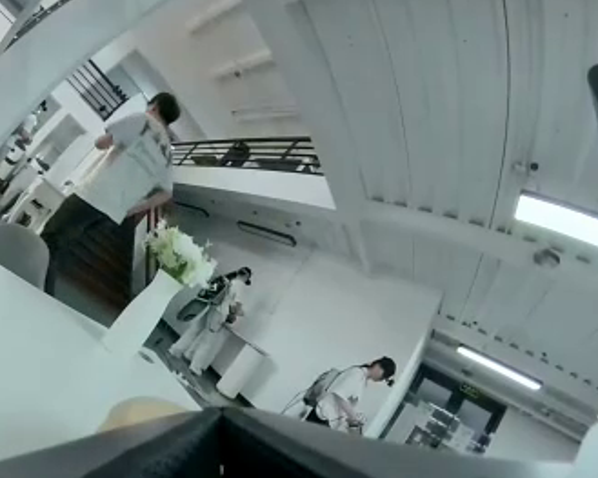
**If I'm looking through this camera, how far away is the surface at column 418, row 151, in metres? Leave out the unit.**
2.166

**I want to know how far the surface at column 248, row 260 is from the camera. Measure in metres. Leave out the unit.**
4.307

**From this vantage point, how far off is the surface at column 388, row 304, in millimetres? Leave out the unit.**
3419

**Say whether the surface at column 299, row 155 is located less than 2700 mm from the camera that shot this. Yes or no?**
No.

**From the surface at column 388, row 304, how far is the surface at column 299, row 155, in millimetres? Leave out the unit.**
2381

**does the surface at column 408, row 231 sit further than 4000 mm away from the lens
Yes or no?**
No.

